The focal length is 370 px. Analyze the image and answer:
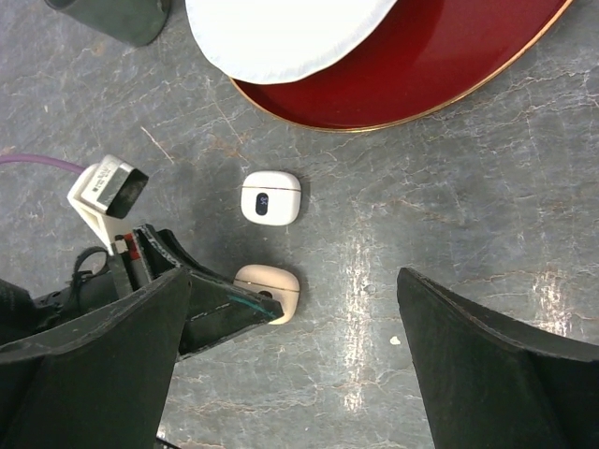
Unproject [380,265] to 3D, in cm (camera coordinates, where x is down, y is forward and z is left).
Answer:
(3.0, 27.7, -6.2)

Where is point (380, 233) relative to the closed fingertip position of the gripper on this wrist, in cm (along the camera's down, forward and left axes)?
(-1.5, 12.9, -6.5)

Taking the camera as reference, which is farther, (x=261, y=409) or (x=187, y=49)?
(x=187, y=49)

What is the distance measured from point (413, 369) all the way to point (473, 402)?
19.3 centimetres

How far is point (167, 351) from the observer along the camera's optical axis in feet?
0.402

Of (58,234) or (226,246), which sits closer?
(226,246)

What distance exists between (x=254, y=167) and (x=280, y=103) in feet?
0.206

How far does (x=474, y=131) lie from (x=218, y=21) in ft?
0.741

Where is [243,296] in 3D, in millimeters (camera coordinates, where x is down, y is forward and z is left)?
(53, 273, 40)

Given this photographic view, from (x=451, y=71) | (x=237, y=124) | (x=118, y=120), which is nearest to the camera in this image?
(x=451, y=71)

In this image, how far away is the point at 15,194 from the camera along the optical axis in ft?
1.740

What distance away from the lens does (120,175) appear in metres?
0.263

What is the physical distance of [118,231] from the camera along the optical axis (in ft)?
0.888

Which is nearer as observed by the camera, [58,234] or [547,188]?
[547,188]

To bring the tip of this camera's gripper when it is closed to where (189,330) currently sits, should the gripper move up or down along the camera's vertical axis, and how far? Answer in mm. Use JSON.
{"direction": "down", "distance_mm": 55}

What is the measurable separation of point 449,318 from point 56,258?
52.2 cm

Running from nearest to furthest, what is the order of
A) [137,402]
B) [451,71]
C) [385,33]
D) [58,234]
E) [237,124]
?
[137,402], [451,71], [385,33], [237,124], [58,234]

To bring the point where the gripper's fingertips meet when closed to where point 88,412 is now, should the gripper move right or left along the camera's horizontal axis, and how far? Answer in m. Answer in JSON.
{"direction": "left", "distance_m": 0.043}

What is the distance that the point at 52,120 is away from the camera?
1.610 feet

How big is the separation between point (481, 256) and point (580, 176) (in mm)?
75

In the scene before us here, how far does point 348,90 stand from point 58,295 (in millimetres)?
268

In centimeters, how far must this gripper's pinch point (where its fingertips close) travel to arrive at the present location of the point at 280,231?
17.1

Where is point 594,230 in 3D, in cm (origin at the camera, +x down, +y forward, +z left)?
(0.3, 21.7, -17.8)

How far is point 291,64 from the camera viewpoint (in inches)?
10.65

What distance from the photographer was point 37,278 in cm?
49.6

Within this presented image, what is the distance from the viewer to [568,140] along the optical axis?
8.82 inches

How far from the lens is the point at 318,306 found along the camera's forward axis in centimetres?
30.0
